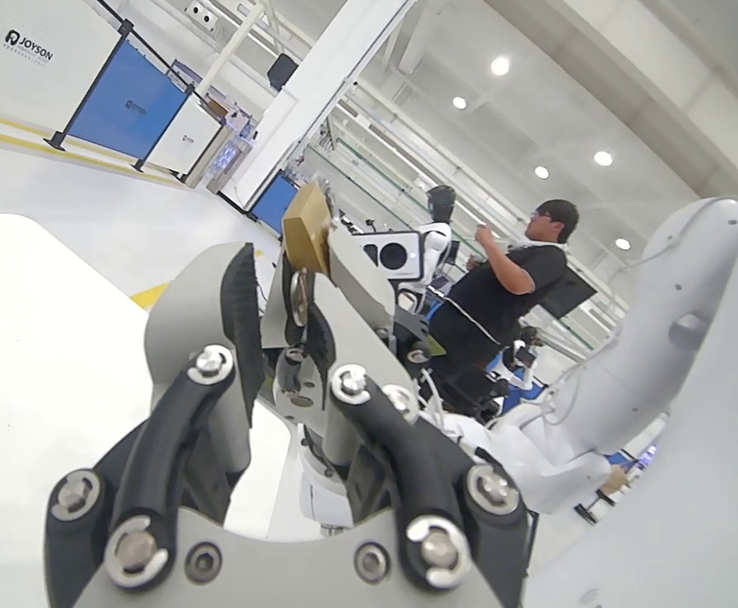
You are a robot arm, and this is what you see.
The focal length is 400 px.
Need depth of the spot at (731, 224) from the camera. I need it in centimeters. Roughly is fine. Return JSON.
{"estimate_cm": 43}
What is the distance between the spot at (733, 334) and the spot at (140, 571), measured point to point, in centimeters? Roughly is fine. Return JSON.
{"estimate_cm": 47}
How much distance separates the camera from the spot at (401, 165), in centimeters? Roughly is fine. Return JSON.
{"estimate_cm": 754}
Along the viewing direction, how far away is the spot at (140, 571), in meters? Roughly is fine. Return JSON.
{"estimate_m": 0.06}
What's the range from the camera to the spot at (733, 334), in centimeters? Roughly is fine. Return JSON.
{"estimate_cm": 37}
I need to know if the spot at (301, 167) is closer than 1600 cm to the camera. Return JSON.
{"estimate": true}
